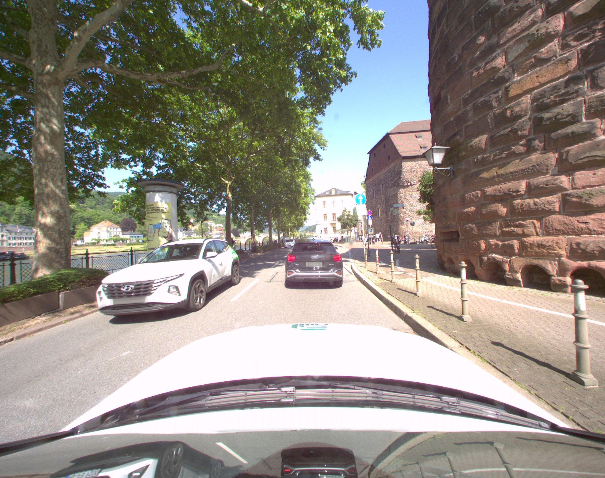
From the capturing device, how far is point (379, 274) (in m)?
7.66

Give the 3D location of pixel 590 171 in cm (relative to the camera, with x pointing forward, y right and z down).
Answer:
(414, 519, -120)

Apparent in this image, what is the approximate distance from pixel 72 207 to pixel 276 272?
684cm

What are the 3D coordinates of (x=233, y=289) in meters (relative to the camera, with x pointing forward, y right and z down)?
(7.11, -2.30, 1.59)

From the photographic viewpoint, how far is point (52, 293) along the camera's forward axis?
5147 millimetres

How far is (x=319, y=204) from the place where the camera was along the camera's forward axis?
69.3 meters

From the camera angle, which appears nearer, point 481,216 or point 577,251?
point 577,251

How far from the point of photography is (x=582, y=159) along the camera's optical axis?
4184 millimetres

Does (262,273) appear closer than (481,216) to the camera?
No

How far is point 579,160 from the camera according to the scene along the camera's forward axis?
419 cm

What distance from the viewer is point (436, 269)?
7.98 metres

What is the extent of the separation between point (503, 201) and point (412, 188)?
36364 mm

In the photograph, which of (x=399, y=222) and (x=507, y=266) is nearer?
(x=507, y=266)

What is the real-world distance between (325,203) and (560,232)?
6553cm

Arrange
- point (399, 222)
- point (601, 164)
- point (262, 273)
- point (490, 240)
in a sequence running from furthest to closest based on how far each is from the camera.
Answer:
point (399, 222) → point (262, 273) → point (490, 240) → point (601, 164)

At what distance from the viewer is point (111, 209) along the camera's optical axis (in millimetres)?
18141

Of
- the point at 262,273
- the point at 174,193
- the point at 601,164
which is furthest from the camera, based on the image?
the point at 174,193

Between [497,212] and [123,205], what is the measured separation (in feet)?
77.2

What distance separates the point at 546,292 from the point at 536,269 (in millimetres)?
803

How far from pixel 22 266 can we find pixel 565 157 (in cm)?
1544

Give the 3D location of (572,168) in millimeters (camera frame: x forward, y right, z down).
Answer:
(4316, 5062, -1310)

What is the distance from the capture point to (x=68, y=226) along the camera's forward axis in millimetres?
6210

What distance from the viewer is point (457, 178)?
6.37 m
